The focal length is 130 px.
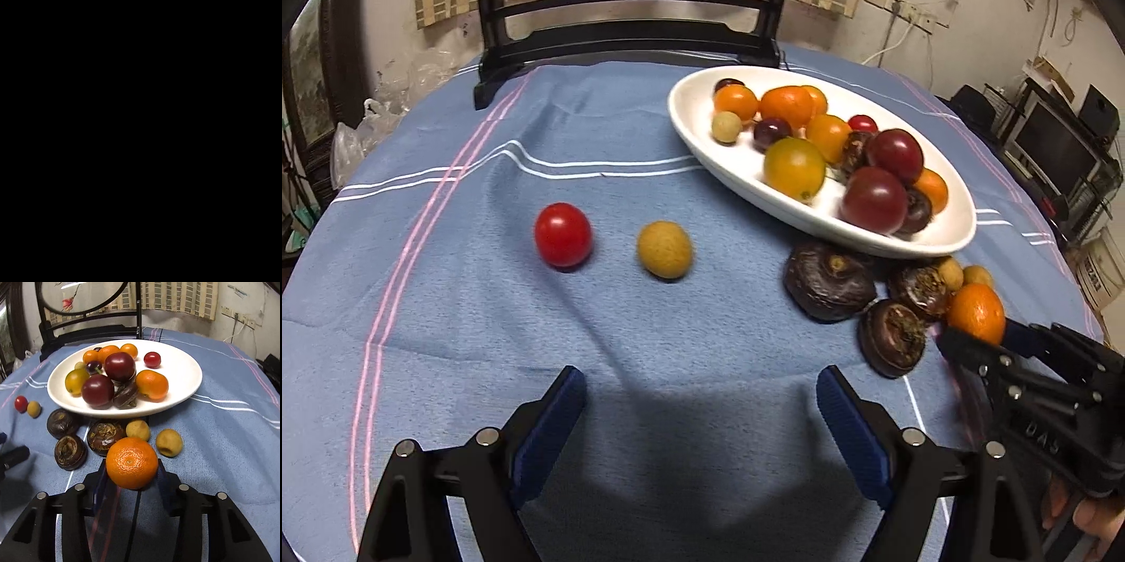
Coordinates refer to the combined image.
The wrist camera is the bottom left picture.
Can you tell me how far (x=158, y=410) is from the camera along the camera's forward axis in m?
0.130

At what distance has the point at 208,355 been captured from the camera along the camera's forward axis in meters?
0.320

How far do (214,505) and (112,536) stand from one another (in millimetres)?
86

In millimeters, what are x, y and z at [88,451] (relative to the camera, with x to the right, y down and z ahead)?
(-56, 31, 134)

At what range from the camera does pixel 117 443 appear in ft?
0.352

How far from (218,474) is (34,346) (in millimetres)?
1822

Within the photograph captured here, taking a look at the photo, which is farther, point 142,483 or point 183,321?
point 183,321

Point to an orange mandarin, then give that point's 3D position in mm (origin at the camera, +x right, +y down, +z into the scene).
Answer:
(131,462), at (-6, 30, 95)

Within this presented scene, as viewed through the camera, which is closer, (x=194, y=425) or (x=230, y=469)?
(x=230, y=469)

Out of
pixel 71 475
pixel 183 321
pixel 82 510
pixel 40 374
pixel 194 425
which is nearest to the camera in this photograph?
pixel 82 510

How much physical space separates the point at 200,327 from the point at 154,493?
1.130 meters

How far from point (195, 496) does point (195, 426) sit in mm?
104

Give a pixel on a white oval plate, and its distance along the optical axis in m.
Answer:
(179, 368), 0.221 m

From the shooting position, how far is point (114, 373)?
143mm

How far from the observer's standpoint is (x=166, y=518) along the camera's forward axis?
0.299ft

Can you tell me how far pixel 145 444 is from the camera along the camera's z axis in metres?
0.108

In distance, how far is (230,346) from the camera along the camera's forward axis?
42.9 centimetres

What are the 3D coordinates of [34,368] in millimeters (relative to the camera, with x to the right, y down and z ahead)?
(-326, -173, 290)

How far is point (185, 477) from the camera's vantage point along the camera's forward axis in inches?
4.50
